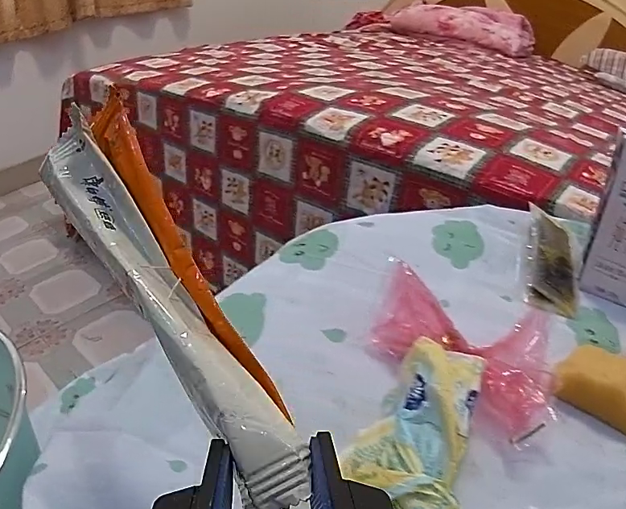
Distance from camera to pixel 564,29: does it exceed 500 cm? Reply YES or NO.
NO.
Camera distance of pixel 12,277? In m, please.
Approx. 1.36 m.
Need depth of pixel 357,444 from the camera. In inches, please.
Approx. 9 in.
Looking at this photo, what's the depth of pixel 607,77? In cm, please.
Approx. 169 cm.
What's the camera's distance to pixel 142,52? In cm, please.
Approx. 222 cm.
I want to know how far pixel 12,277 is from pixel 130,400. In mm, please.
Approx. 1417 mm.
